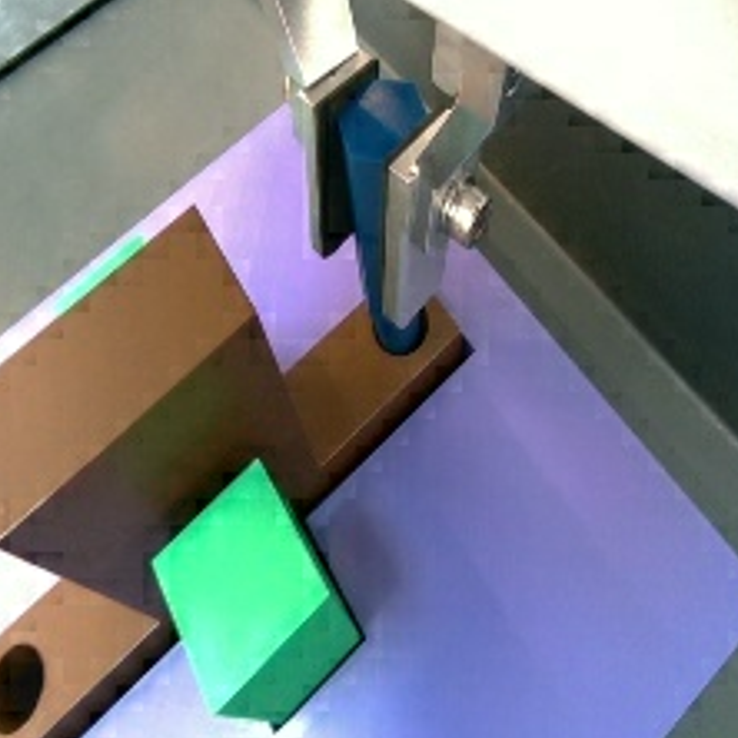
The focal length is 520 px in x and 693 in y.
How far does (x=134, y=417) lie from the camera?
0.323 ft

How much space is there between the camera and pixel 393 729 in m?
0.148

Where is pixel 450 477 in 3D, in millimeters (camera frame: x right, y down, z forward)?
(27, 27, 172)

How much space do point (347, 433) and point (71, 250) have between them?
22.1cm

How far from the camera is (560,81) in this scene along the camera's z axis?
7.2cm

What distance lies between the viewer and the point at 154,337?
0.105 metres

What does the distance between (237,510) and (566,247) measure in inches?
7.97

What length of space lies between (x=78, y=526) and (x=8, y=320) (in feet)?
0.772

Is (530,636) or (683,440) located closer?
(530,636)

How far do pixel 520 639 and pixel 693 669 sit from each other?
1.80 inches

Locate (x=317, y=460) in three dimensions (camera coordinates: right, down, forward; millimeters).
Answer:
(-17, 22, 167)

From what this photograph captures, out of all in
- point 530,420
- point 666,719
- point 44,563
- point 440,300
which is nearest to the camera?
point 44,563

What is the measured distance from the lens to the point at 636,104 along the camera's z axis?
0.066 m

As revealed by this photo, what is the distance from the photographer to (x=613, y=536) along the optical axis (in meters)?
0.160

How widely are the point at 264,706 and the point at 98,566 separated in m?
0.047

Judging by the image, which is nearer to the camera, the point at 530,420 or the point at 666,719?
the point at 666,719

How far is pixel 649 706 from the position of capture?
14.4cm

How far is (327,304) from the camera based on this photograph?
0.663 ft

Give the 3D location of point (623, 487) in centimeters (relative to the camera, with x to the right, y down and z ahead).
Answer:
(8.0, 2.8, 16.6)

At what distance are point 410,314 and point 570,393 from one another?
0.234 feet

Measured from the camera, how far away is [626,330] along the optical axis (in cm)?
24.3

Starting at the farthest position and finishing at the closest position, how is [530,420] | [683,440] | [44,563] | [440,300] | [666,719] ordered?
[683,440] → [440,300] → [530,420] → [666,719] → [44,563]

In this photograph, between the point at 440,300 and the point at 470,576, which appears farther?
the point at 440,300
